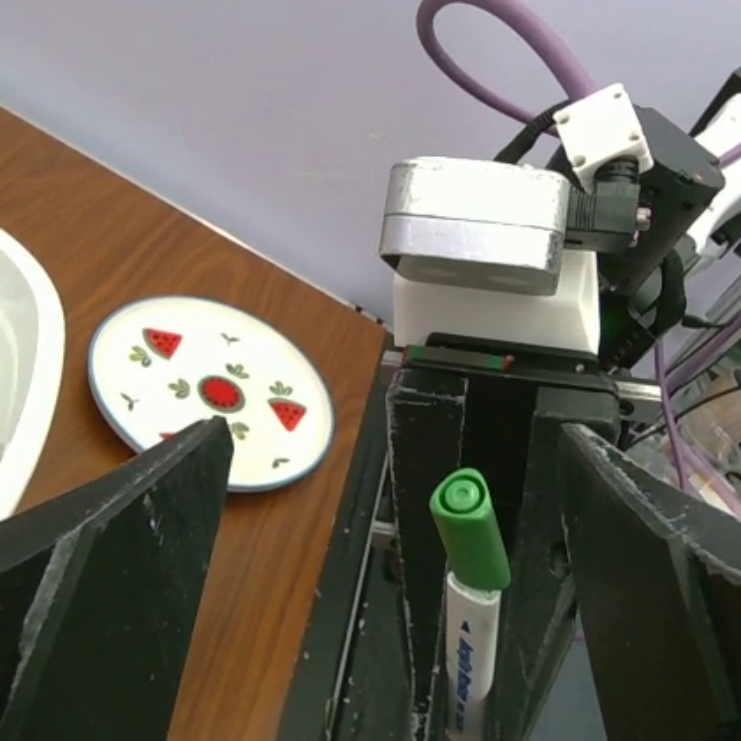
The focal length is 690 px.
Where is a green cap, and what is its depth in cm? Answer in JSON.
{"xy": [462, 507], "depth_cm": 13.1}
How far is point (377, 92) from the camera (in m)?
0.733
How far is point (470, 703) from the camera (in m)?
0.178
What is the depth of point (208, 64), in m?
0.737
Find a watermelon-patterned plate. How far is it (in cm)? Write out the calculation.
Position in the image: (173, 361)
Edges: (94, 340), (330, 440)
Apparent size = √((330 - 94)² + (440 - 340)²) = 256 px
Actual size ≈ 20.6 cm
Distance from the camera = focal length × actual size / apparent size = 690 × 20.6 / 256 = 55.5 cm
